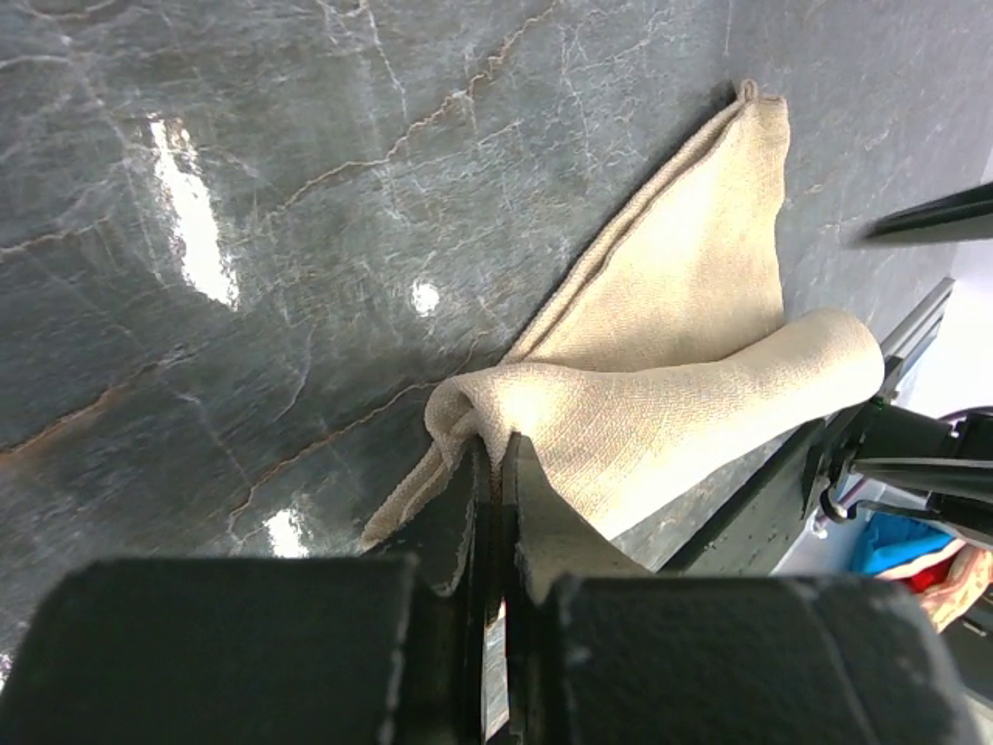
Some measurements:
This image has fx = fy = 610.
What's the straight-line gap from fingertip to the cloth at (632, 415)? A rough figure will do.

The fingertips are 2 in from the cloth at (632, 415).

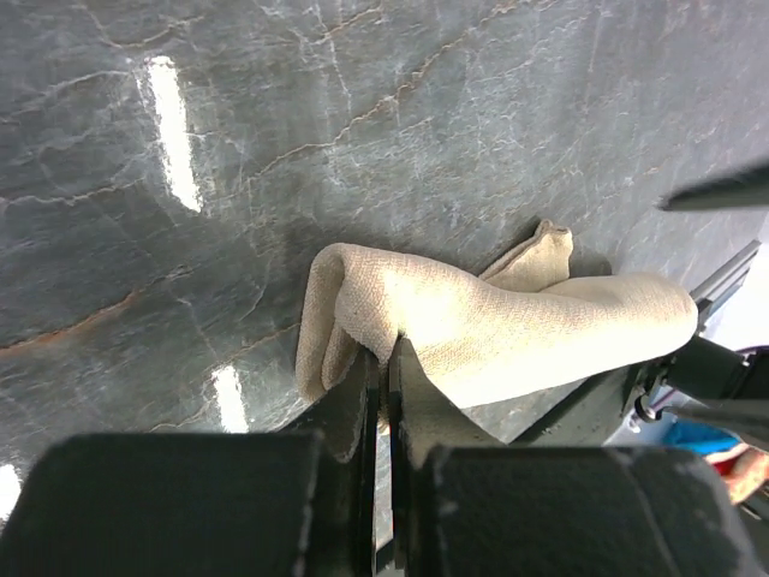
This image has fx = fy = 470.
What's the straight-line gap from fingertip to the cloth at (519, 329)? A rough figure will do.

The fingertips are 2 in from the cloth at (519, 329).

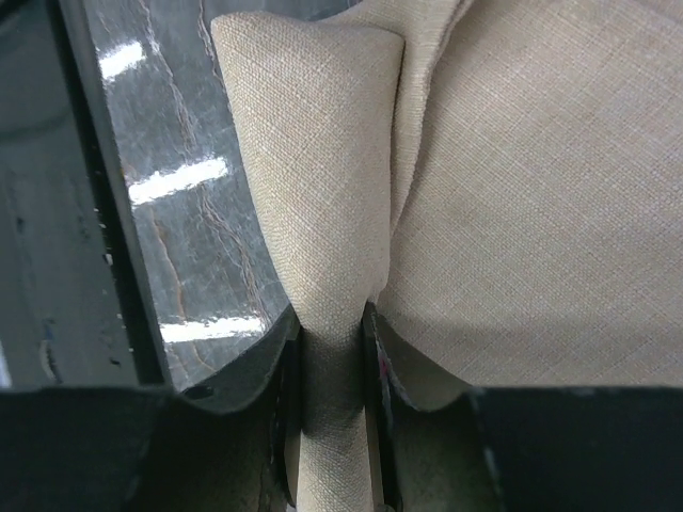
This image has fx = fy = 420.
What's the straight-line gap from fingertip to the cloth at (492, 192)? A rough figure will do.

The fingertips are 3 in from the cloth at (492, 192).

